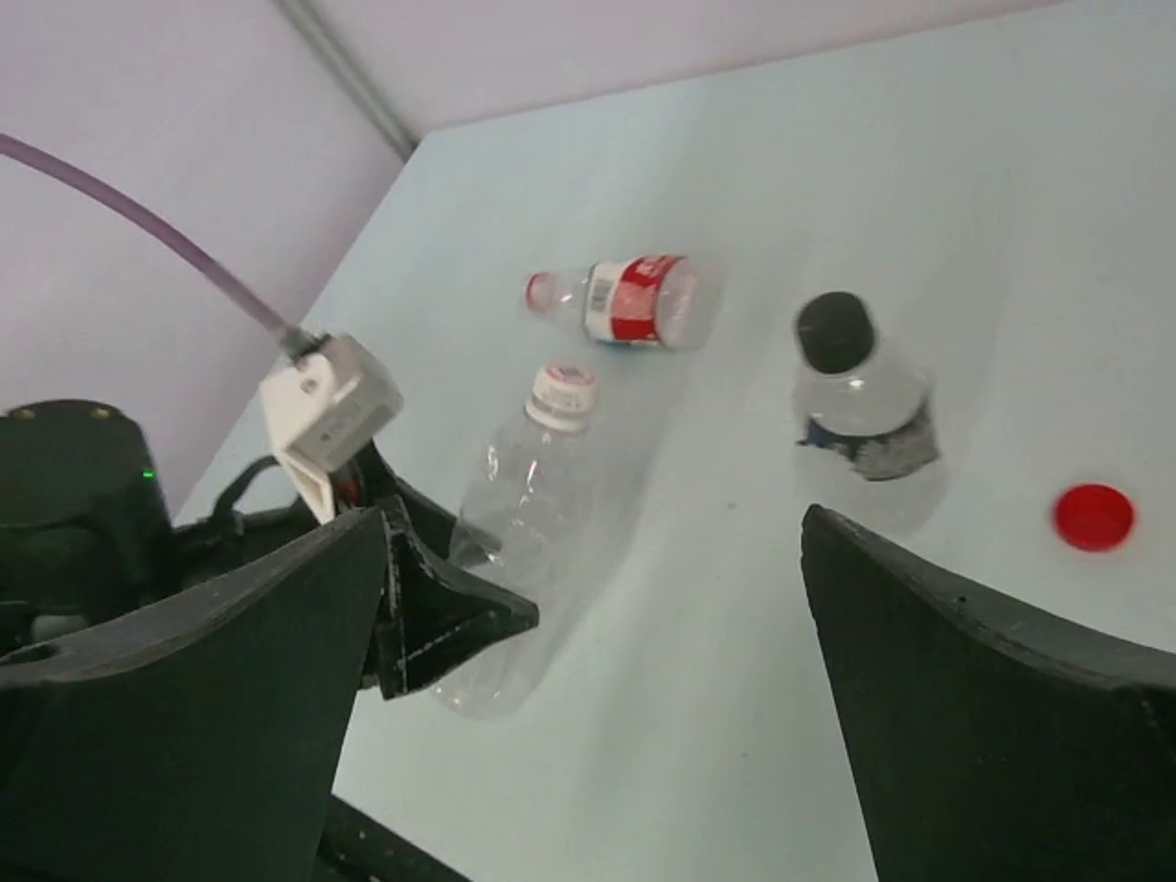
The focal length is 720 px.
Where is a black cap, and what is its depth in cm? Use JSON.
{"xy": [838, 326], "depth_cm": 27.9}
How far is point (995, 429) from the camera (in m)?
0.388
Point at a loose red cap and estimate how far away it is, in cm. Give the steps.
Position in the image: (1094, 517)
Edge pixels: (1094, 484), (1094, 552)
Span in the image = 552 − 484 = 68 px
True span ≈ 3.2 cm
Depth = focal length × true span / span in the image = 720 × 3.2 / 68 = 33.9 cm
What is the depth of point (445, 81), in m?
0.851
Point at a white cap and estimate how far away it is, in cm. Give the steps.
Position in the image: (563, 390)
Edge pixels: (531, 386), (592, 408)
Span in the image = √((592 − 531)² + (408 − 386)²) = 65 px
True span ≈ 2.9 cm
Depth = focal length × true span / span in the image = 720 × 2.9 / 65 = 32.1 cm
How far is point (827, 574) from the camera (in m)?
0.134
